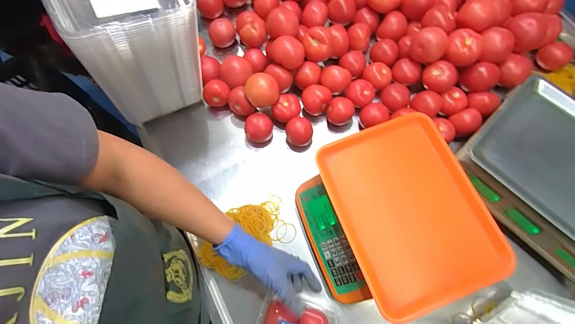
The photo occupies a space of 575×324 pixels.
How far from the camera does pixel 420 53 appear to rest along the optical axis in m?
0.577

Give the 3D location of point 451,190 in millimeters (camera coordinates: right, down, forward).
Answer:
(286, 50, 478)

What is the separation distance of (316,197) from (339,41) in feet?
1.242

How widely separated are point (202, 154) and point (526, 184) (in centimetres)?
62.3

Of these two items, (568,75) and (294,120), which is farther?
(568,75)

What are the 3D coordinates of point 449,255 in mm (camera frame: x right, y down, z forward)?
(264, 152, 445)

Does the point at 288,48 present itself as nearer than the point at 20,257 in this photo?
No

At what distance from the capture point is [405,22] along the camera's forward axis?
0.644 metres

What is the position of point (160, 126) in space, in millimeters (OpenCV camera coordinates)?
(-299, -83, 648)

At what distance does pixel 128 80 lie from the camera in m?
0.476

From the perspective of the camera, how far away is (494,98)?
22.93 inches

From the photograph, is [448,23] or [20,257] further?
[448,23]

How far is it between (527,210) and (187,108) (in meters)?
0.719

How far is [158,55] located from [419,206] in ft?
1.677

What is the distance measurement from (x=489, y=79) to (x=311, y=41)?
15.69 inches

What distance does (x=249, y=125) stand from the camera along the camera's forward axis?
23.06 inches

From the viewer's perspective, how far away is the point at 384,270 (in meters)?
0.460

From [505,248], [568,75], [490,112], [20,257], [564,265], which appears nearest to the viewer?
[20,257]

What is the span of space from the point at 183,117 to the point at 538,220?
737 mm

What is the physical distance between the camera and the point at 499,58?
592mm

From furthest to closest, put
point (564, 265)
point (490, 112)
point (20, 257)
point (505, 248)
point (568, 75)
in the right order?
point (568, 75) > point (490, 112) > point (564, 265) > point (505, 248) > point (20, 257)

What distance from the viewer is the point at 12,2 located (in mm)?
601

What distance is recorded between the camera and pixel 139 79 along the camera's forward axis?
48.5cm
